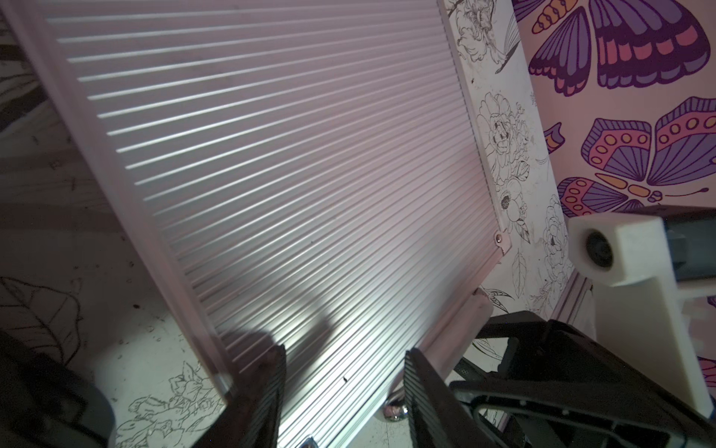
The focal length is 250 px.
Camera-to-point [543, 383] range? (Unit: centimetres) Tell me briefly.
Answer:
Depth: 12.2 centimetres.
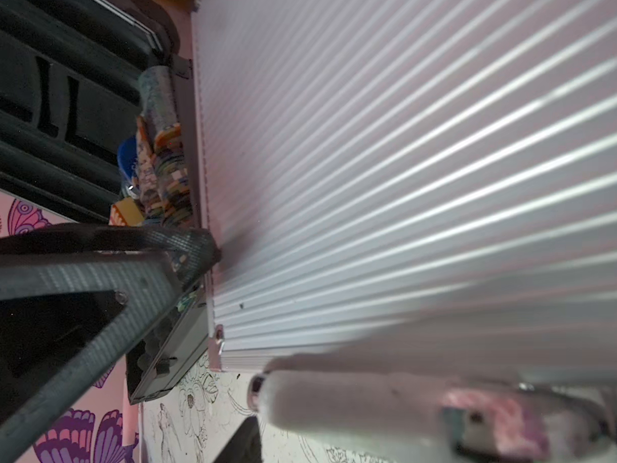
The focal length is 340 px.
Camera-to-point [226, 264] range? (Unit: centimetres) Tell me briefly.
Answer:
Depth: 16.0 centimetres.
